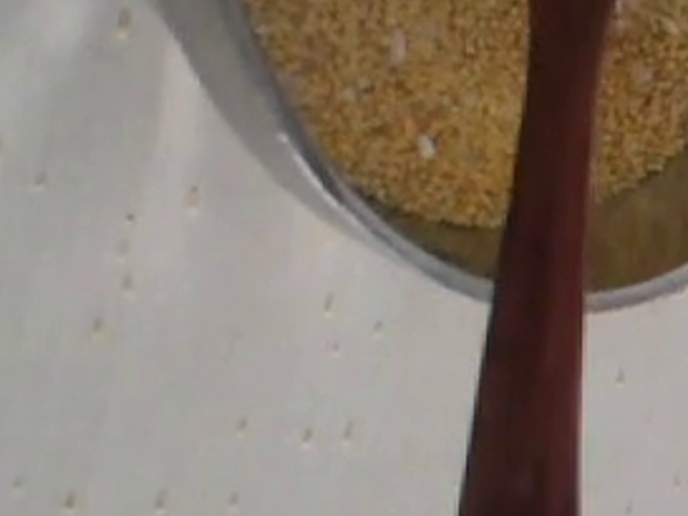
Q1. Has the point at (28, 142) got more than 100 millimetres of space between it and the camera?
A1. Yes

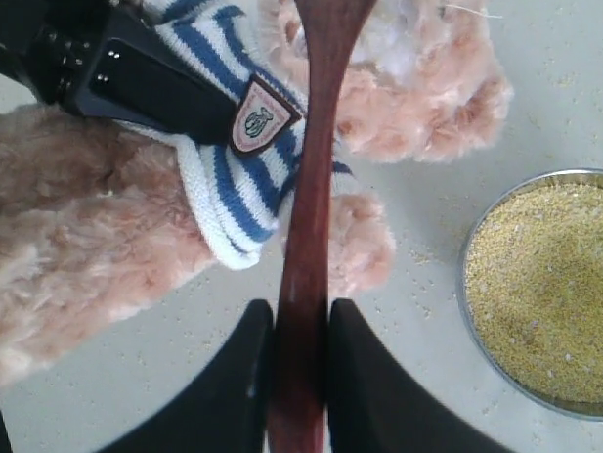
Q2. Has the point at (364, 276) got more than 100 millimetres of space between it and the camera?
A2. Yes

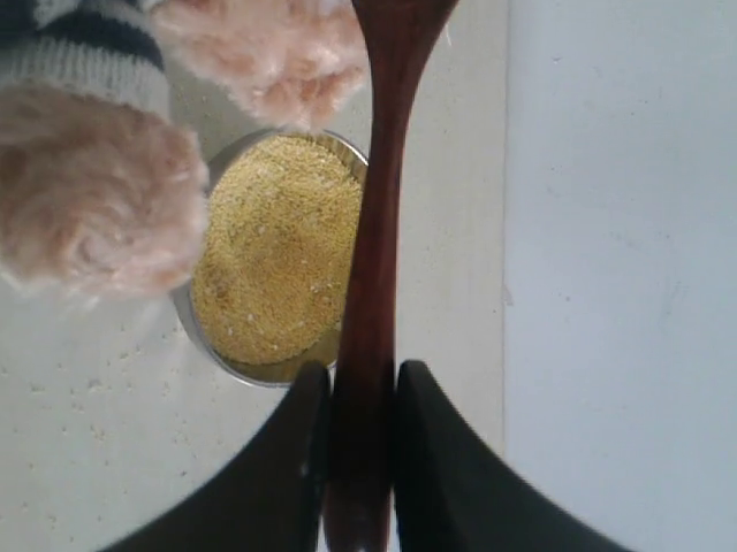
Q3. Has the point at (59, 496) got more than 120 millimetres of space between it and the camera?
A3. Yes

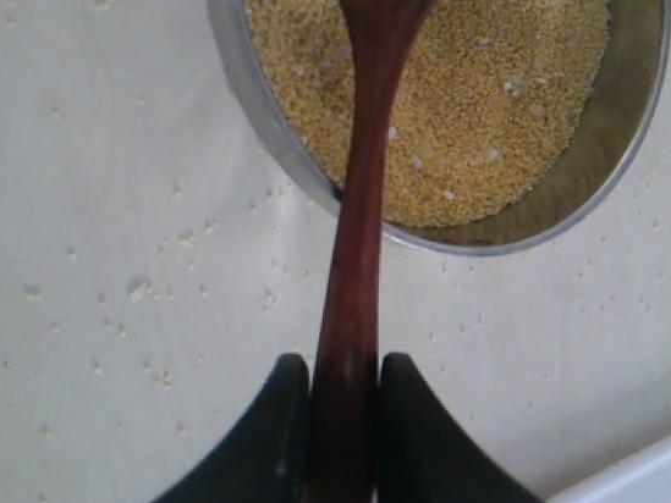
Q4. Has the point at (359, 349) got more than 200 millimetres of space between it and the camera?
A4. No

